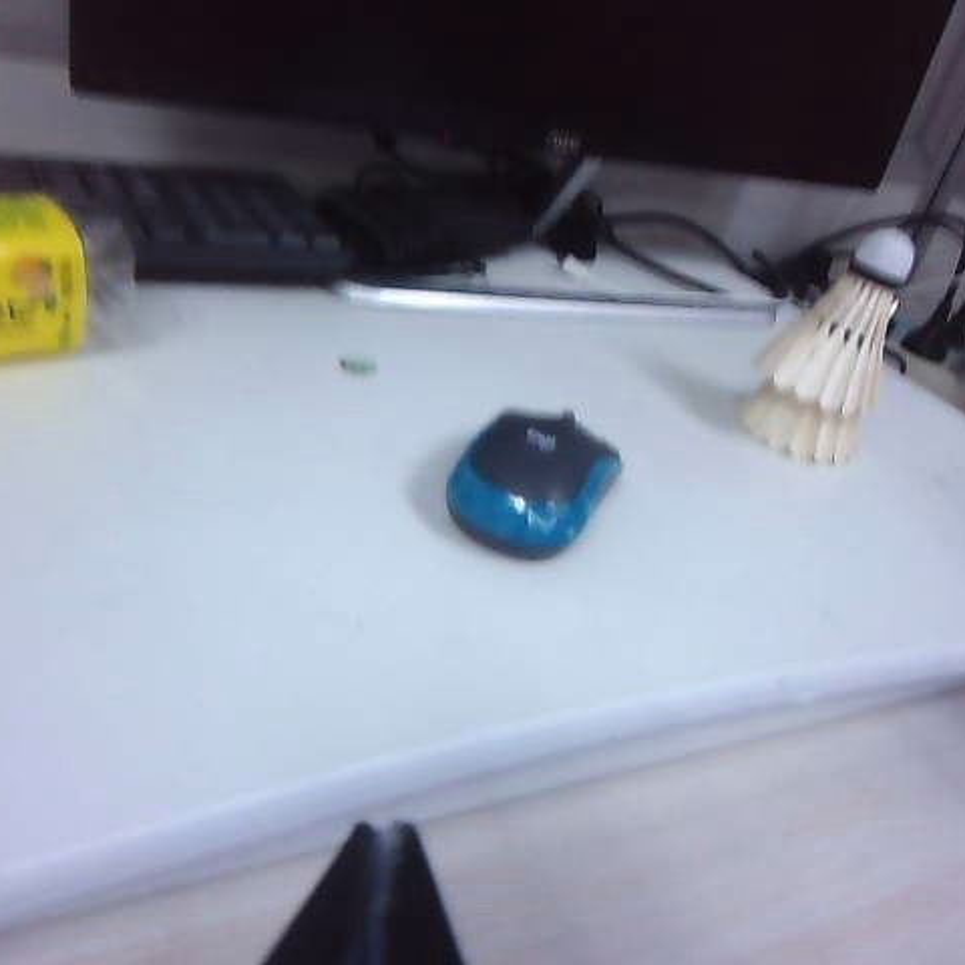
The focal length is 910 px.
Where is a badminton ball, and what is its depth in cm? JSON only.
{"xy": [819, 366], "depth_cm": 45.1}
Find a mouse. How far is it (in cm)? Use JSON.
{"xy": [529, 481], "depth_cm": 33.1}
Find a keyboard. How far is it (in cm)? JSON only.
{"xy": [200, 226], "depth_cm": 47.3}
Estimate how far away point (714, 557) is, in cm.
37.2
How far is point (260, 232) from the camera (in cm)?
48.6
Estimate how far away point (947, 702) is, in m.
0.42
